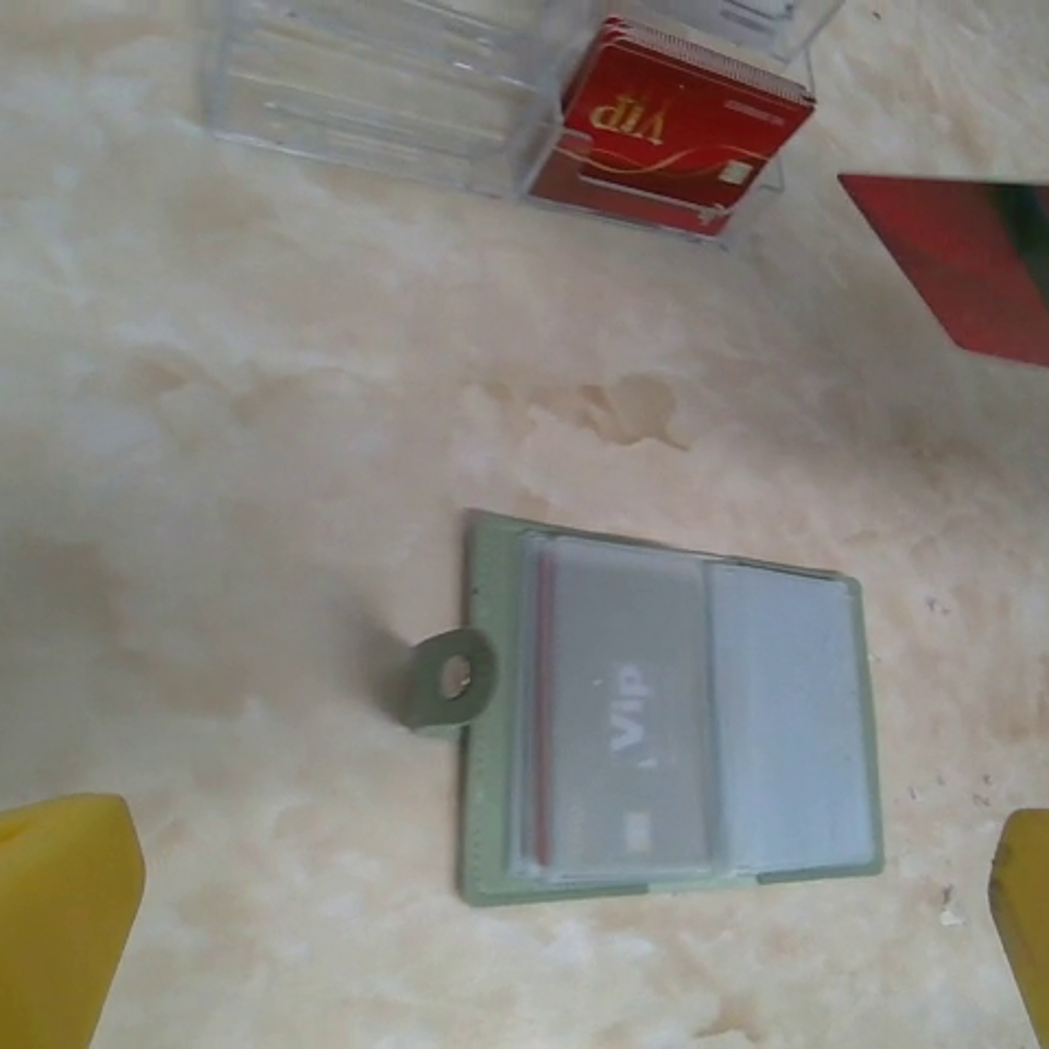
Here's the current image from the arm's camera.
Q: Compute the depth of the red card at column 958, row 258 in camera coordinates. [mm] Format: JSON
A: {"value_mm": 201}
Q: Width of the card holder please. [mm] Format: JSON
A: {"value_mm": 101}
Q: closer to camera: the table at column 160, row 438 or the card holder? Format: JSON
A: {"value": "table"}
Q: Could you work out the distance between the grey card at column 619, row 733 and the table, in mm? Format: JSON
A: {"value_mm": 145}
